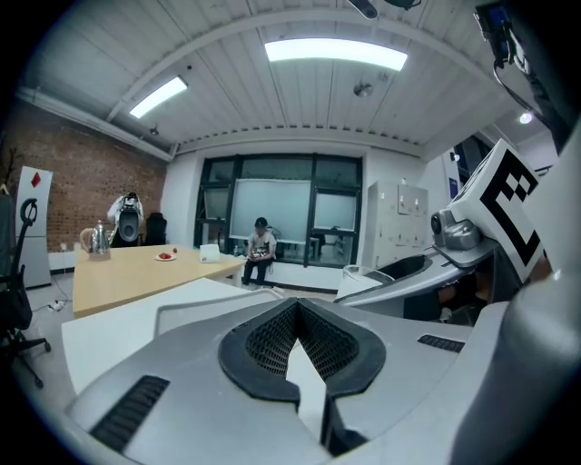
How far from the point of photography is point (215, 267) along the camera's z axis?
78.0 centimetres

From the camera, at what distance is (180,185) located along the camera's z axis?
2520 mm

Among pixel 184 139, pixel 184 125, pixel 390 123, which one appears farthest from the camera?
pixel 184 139

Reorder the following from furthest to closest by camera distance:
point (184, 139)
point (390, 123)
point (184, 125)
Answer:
point (184, 139) → point (184, 125) → point (390, 123)

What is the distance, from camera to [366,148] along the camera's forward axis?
205.8cm

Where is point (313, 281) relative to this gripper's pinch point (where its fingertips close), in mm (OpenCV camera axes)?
(341, 840, 2254)

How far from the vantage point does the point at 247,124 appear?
2.07 metres

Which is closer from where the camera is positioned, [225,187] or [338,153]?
[338,153]

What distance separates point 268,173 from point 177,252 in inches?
88.75

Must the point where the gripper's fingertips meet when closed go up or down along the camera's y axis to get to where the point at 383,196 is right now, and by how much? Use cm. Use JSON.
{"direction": "up", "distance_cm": 52.9}

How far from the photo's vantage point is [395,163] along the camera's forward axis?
6.678 ft

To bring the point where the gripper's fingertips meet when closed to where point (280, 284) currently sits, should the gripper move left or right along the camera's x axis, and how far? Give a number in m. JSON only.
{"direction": "left", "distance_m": 0.245}

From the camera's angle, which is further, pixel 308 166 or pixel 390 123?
pixel 308 166

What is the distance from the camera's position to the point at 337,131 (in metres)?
2.04

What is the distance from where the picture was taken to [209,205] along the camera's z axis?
2810 mm

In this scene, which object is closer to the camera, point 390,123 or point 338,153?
point 390,123

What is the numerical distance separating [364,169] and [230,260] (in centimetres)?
255.7

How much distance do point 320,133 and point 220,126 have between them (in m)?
1.90

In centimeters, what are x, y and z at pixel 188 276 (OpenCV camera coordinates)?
(-52.6, 22.5, 56.6)

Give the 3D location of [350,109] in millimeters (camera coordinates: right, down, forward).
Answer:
(827, -1783, 1523)

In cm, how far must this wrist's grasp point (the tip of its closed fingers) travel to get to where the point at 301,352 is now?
26.0

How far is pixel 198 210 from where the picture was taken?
8.958 feet

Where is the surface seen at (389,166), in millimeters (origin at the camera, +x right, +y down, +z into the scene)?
(1729, -1172, 2051)

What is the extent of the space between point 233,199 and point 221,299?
2672mm

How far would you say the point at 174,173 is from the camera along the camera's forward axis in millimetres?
2544

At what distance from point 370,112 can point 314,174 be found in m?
1.43

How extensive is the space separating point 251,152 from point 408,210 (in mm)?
2998
